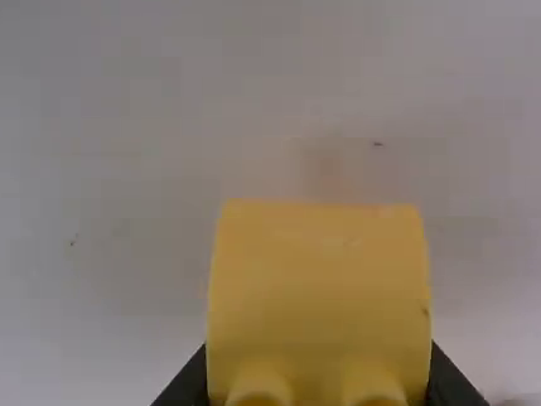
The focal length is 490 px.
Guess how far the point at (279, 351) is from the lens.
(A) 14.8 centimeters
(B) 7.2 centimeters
(B) 7.2 centimeters
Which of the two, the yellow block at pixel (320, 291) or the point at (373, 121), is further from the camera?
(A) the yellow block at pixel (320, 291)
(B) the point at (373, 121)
(B) the point at (373, 121)
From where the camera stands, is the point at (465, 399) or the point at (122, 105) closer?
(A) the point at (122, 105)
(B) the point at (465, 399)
(B) the point at (465, 399)
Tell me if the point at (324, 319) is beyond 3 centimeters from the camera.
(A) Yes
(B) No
(A) Yes
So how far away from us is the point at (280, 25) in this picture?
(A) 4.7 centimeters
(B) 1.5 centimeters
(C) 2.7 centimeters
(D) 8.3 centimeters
(D) 8.3 centimeters
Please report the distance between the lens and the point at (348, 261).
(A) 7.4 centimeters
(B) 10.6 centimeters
(A) 7.4 centimeters
